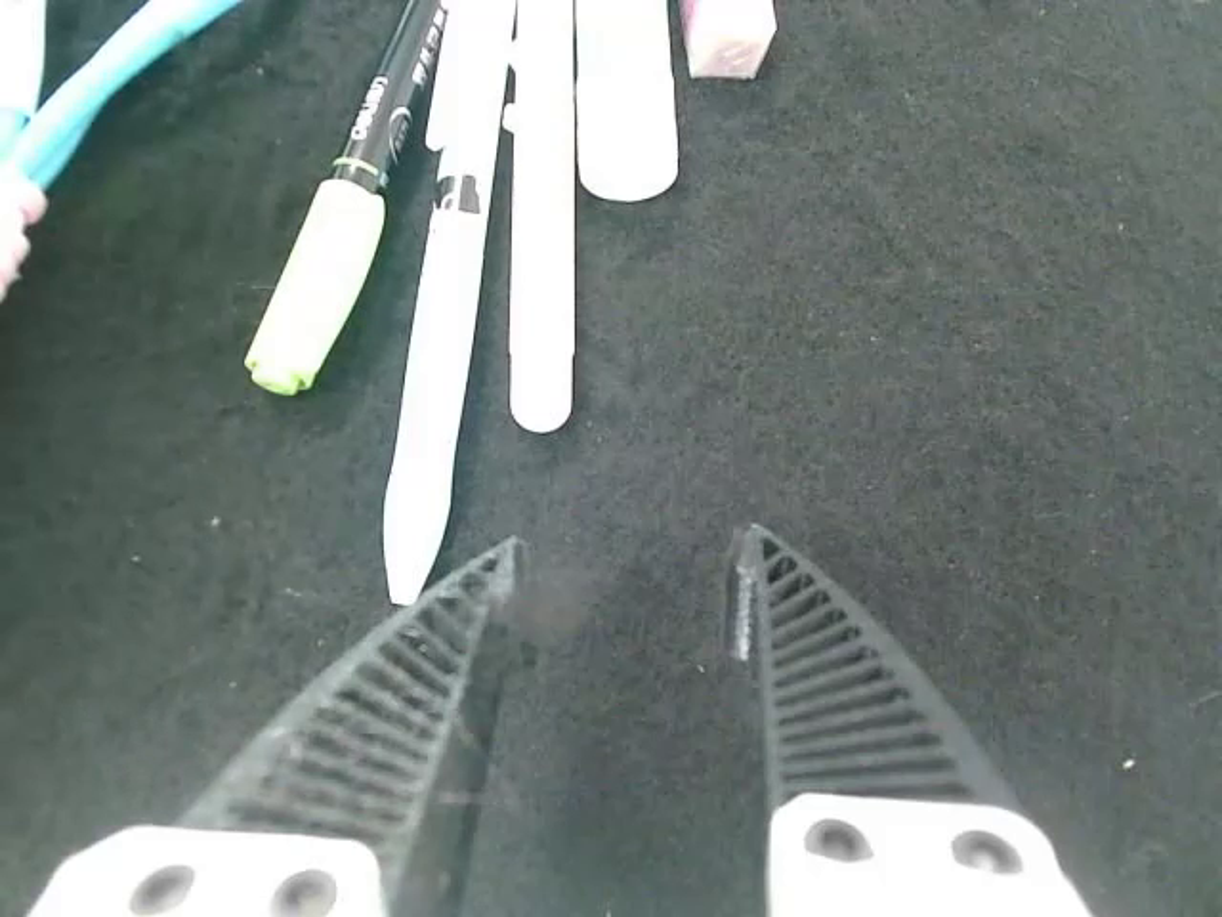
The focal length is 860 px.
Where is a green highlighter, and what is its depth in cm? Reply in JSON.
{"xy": [316, 287], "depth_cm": 15.8}
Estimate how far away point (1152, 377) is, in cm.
19.2
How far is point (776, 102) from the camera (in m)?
0.20
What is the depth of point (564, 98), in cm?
17.5
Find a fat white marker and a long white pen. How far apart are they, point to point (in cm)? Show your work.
Fat white marker: pixel (629, 98), depth ~ 17.4 cm
Long white pen: pixel (443, 325), depth ~ 16.1 cm
Difference across the image ~ 5.9 cm
Depth difference = 17.4 - 16.1 = 1.3 cm
Straight-line distance = sqrt(difference across the image**2 + depth difference**2) = sqrt(5.9**2 + 1.3**2) = 6.0 cm
